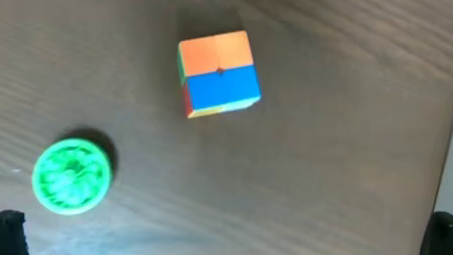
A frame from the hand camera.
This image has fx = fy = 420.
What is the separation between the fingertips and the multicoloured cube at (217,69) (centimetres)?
Around 19.7 cm, I'd say.
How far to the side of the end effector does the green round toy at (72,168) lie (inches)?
Approximately 4.0 in left.
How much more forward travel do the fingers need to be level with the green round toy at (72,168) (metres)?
0.161 m from the fingertips.
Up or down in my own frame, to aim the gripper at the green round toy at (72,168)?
Move down.
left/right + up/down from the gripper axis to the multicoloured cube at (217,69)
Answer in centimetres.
Go 0.1 cm left and 4.3 cm down.
